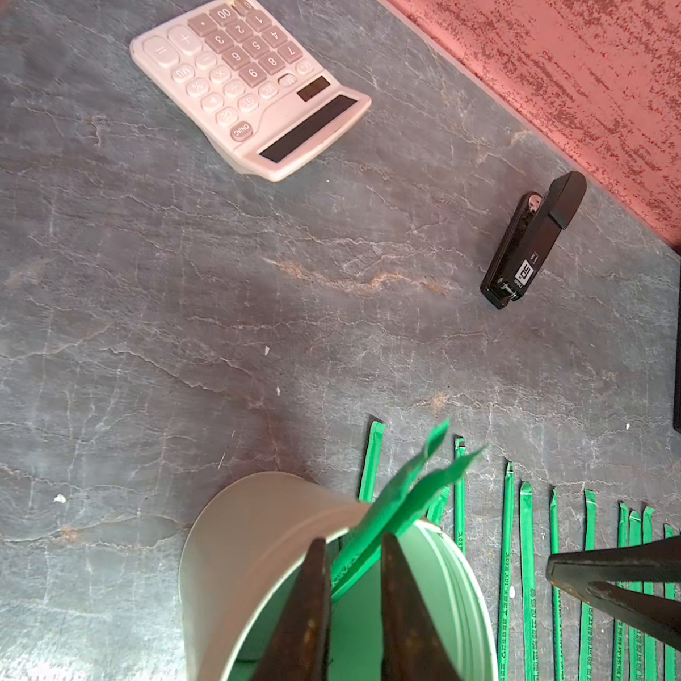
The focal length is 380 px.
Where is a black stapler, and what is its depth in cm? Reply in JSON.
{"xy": [545, 214], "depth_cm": 37.8}
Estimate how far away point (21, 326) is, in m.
0.223
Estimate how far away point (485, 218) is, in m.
0.407
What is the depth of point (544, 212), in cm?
38.3
